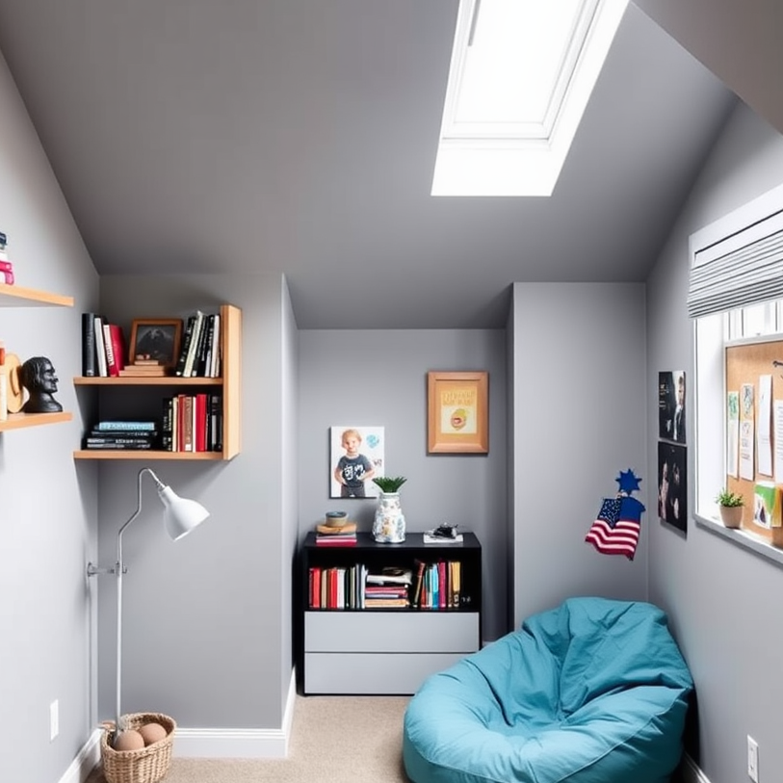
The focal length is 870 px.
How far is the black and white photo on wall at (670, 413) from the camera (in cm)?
340.4
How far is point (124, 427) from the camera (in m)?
3.31
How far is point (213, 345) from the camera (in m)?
3.35
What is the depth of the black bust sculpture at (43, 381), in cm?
256.2
